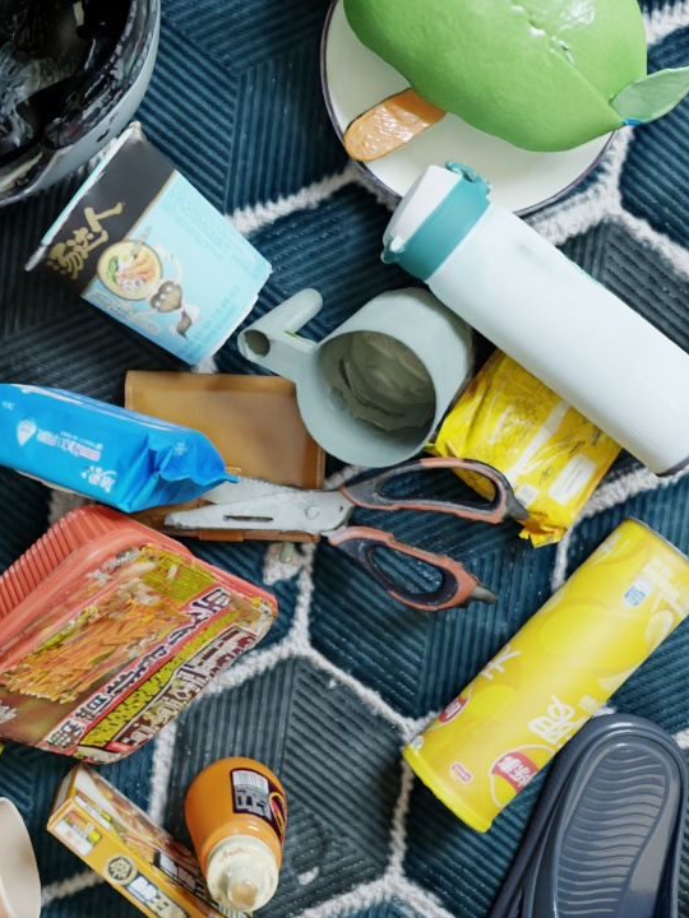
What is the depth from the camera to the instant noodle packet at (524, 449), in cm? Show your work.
Edge pixels: (457, 400), (585, 504)
Real size across the view ≈ 10.5 cm
Apparent size = sqrt((585 - 457)^2 + (504 - 400)^2) = 165 px
Focal length ≈ 1170 px
Depth = focal length * real size / apparent size = 1170 * 10.5 / 165 = 74.5 cm
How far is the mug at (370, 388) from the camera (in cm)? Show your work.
Edge pixels: (238, 350), (473, 350)
Real size across the view ≈ 14.1 cm
Apparent size = 473 - 238 = 235 px
Depth = focal length * real size / apparent size = 1170 * 14.1 / 235 = 70.2 cm
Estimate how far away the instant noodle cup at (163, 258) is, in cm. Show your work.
Edge pixels: (78, 188), (249, 313)
Real size across the view ≈ 12.7 cm
Apparent size = sqrt((249 - 78)^2 + (313 - 188)^2) = 212 px
Depth = focal length * real size / apparent size = 1170 * 12.7 / 212 = 70.1 cm
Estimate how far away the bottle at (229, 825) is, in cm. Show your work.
Edge pixels: (235, 756), (235, 912)
Real size across the view ≈ 9.4 cm
Apparent size = 912 - 756 = 156 px
Depth = focal length * real size / apparent size = 1170 * 9.4 / 156 = 70.5 cm
